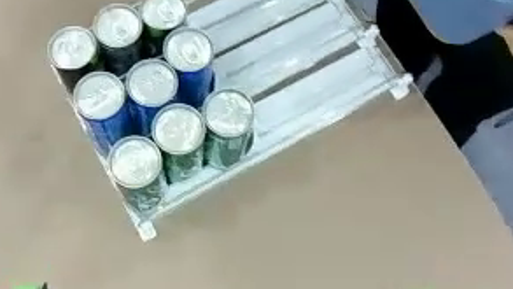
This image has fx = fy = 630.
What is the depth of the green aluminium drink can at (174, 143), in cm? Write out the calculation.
True span ≈ 4.6 cm
Opposite edges: (156, 143), (203, 143)
Apparent span = 203 − 156 = 47 px
Distance from the camera = focal length × true span ÷ apparent span = 630 × 4.6 ÷ 47 = 61.7 cm
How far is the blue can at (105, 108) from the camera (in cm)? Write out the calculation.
True span ≈ 4.7 cm
Opposite edges: (84, 121), (125, 97)
Apparent span = √((125 − 84)² + (121 − 97)²) = 48 px
Distance from the camera = focal length × true span ÷ apparent span = 630 × 4.7 ÷ 48 = 61.7 cm
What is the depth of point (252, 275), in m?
0.706
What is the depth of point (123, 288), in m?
0.699
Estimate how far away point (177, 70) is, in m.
0.639
